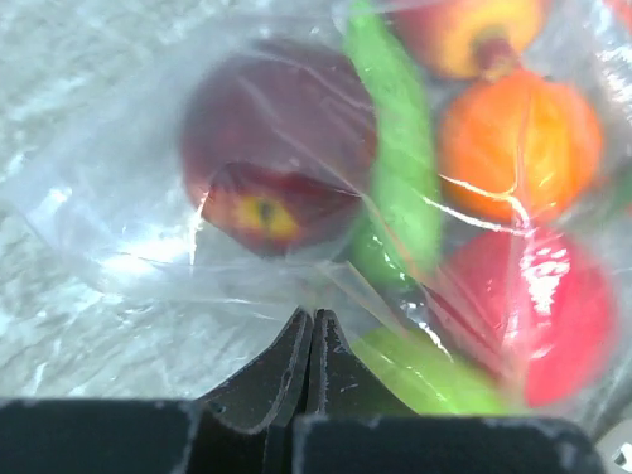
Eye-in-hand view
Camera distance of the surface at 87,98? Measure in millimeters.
247mm from the camera.

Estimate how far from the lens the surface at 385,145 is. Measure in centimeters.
24.8cm or so.

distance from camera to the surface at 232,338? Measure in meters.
The depth is 0.267m.

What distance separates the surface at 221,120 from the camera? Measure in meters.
Around 0.253m.

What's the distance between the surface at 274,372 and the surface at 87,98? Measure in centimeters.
Looks like 20.7cm.

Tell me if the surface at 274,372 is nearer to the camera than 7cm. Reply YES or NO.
NO.

